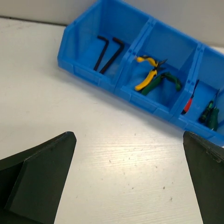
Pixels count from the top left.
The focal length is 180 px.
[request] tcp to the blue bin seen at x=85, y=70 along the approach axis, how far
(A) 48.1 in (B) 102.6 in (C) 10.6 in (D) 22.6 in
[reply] C
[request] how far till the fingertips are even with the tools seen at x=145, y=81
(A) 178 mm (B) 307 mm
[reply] B
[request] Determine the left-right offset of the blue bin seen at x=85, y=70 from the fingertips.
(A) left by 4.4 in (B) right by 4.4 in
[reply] A
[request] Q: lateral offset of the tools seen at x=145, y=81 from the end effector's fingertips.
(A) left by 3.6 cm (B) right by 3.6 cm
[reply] B
